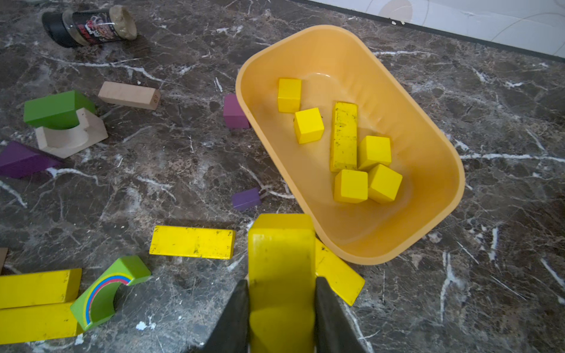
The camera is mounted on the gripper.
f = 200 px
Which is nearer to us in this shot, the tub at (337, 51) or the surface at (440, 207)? Between the tub at (337, 51) and the surface at (440, 207), the one that comes first in depth is the surface at (440, 207).
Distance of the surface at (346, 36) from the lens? The distance from the camera to the surface at (346, 36) comes out to 245 millimeters.
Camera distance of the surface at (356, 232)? The camera is separated from the surface at (356, 232) by 239 millimeters.
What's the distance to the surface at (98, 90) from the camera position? The surface at (98, 90) sits 292 millimeters from the camera.
